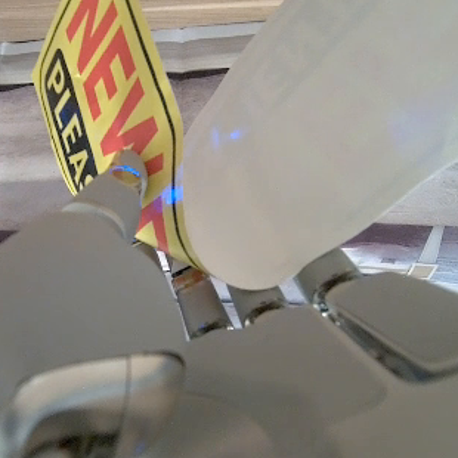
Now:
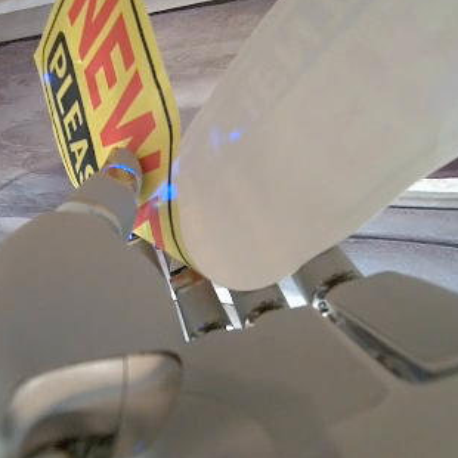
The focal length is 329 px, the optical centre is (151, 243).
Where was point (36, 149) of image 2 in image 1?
out of view
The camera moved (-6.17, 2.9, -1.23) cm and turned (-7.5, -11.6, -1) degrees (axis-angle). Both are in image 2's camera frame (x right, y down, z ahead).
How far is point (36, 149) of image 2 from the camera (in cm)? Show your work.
Match in image 1: out of view, so can't triangulate
Depth ≈ 49.8 cm
